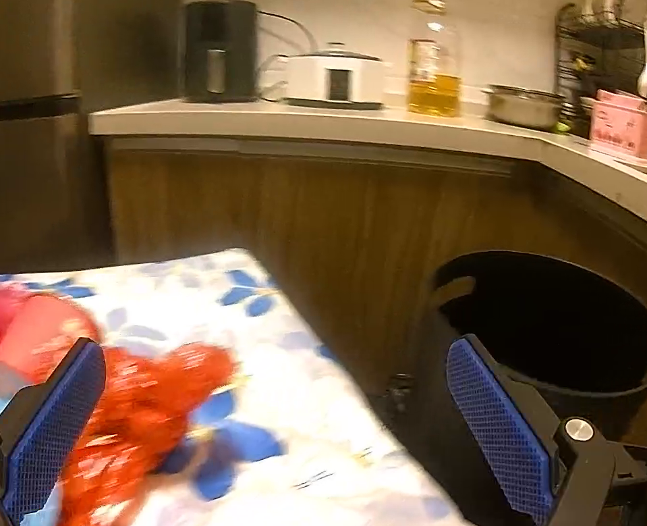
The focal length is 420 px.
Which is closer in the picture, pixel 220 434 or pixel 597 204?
pixel 220 434

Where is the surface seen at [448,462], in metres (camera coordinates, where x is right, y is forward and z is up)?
(0.097, 0.280, -0.151)

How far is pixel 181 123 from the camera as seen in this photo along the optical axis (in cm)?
77.8

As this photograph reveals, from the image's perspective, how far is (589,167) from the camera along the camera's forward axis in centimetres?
56.2

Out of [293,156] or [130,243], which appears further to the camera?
[130,243]

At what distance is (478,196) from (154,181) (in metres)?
0.699

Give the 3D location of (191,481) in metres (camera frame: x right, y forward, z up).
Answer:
(-0.074, 0.215, -0.132)

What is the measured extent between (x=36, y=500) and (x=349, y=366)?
3.258 ft

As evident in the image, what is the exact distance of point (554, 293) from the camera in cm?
39.1

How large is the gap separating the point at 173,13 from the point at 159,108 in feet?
1.615

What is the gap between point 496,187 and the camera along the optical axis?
32.28 inches

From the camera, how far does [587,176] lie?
0.570 meters

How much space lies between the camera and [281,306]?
1.416ft

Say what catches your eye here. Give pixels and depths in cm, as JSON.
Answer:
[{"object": "floral-clothed desk", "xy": [278, 516], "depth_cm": 20.3}]

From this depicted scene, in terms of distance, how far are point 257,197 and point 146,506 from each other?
718 millimetres

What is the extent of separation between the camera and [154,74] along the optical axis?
3.425ft

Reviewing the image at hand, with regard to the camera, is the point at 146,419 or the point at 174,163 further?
the point at 174,163

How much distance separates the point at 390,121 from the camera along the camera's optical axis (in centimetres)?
76.4
